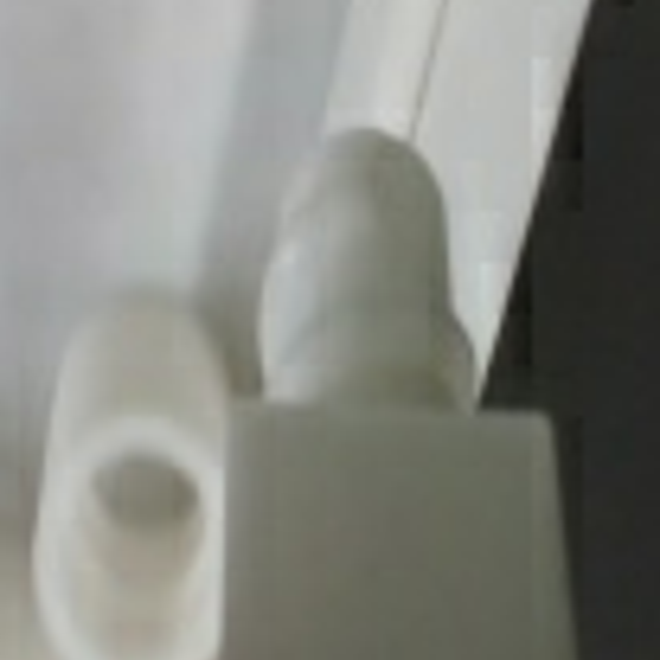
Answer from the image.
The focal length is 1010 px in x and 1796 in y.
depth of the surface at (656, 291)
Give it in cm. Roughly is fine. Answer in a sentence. In this image, the depth of the surface at (656, 291) is roughly 20 cm.
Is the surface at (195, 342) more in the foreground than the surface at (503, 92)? no
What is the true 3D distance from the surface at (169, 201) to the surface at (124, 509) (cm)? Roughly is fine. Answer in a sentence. A straight line from the surface at (169, 201) to the surface at (124, 509) would be 4 cm long.
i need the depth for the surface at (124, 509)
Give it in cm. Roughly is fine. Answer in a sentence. Looking through the camera, the surface at (124, 509) is about 19 cm away.
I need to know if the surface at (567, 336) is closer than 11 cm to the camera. no
